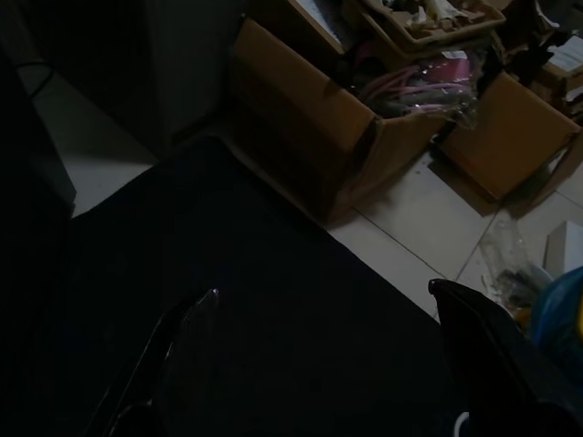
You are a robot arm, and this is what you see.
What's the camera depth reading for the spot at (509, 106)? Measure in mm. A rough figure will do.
913

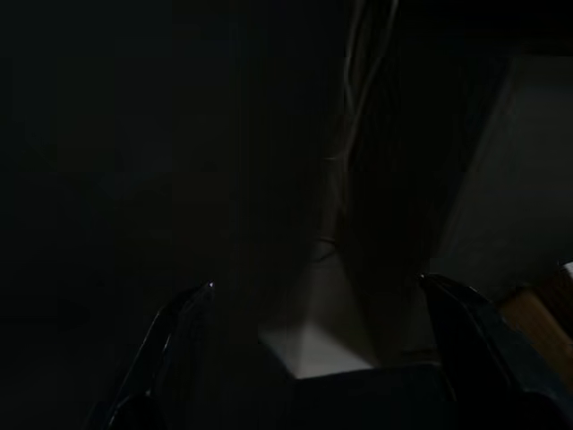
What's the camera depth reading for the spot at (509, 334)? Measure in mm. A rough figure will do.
76

